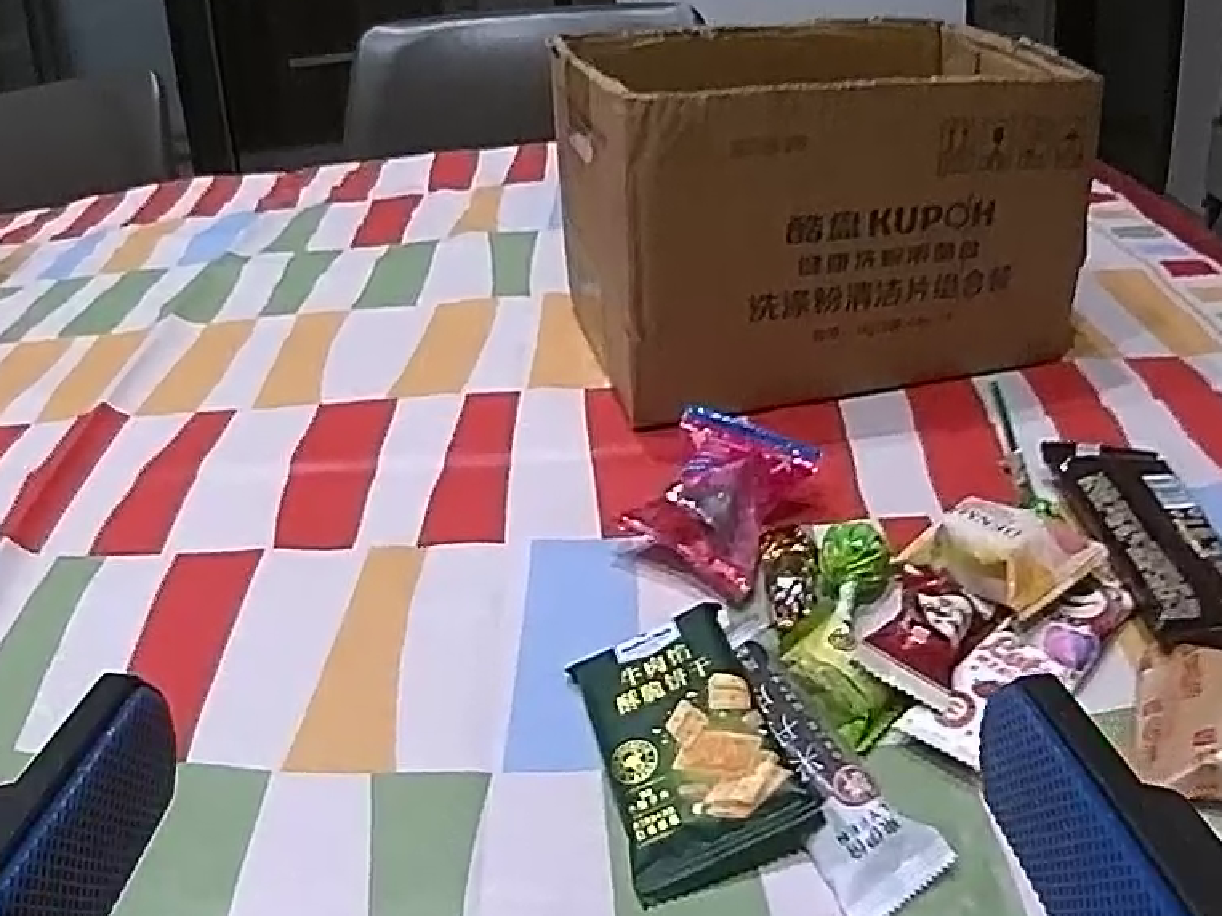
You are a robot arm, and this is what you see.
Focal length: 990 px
Which way, left or right, should the robot turn its wrist to bring the cardboard box at pixel (814, 205) to the middle of the picture?
A: right B: left
Answer: A
Would the cardboard box at pixel (814, 205) appear on the left or right if this photo were shown unmirrored?
A: left B: right
Answer: B
